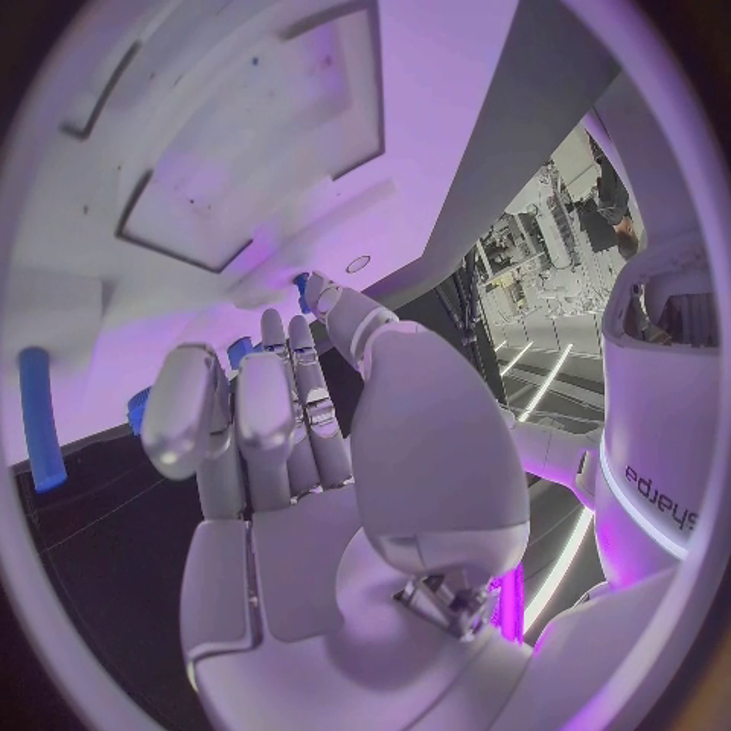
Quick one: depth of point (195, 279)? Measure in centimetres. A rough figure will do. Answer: Looks like 8 centimetres.
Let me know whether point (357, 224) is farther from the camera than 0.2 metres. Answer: nope
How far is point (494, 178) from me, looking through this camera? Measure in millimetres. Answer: About 130 millimetres from the camera.
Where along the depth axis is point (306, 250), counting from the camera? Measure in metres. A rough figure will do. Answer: Maybe 0.11 metres.
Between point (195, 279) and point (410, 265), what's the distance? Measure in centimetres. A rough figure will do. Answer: I'd say 25 centimetres.
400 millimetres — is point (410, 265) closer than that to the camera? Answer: yep
